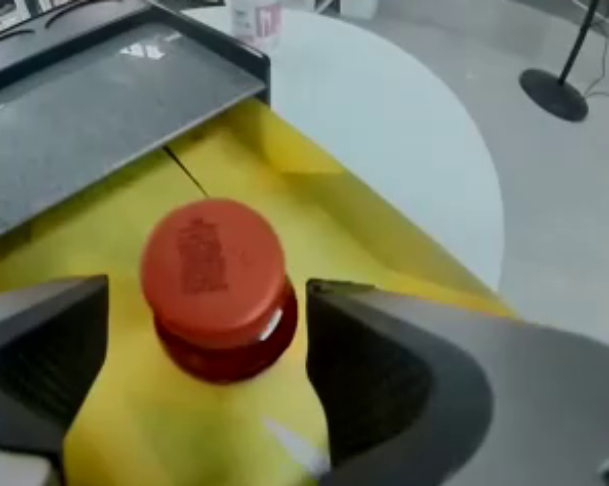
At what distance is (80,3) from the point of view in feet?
0.605

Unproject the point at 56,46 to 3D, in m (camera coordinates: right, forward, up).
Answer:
(-0.183, 0.148, 0.138)

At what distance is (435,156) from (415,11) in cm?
224.1

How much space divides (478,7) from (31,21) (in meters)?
2.375

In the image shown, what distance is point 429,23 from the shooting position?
71.33 inches

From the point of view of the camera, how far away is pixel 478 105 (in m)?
1.420

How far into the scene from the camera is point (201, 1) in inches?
66.74

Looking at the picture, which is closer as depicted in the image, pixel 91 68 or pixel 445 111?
pixel 91 68

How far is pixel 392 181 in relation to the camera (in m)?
0.209

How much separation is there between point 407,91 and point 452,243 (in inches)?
5.67

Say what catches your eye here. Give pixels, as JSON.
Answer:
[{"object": "small bottle", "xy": [214, 277]}]

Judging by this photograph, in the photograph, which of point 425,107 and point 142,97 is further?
point 425,107

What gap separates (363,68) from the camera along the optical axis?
271 millimetres

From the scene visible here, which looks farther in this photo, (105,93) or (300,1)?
(300,1)

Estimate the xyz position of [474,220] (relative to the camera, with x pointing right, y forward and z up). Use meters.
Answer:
(0.108, 0.201, 0.009)

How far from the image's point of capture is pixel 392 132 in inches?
9.11

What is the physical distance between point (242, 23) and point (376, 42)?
153 millimetres

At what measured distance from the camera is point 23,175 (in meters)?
0.118
